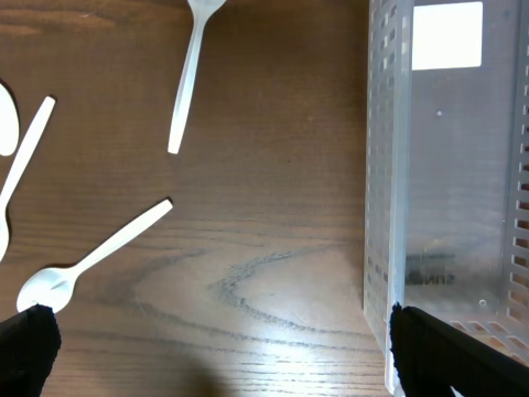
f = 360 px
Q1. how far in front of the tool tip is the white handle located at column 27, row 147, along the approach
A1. 8.4 inches

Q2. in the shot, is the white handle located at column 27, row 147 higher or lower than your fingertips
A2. Higher

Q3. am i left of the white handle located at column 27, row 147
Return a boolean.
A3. False

